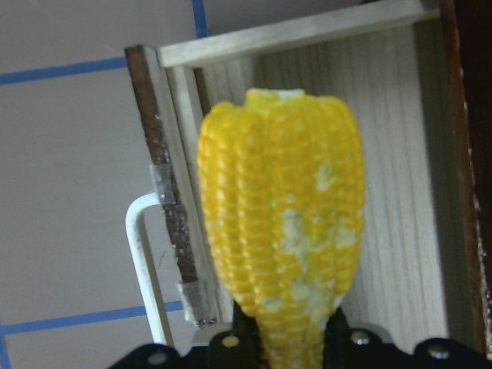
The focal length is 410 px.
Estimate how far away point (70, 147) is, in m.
0.378
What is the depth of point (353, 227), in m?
0.117
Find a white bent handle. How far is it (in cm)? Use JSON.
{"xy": [137, 238], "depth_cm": 23.8}
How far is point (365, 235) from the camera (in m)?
0.269
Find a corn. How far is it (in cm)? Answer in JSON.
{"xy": [280, 165], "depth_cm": 10.6}
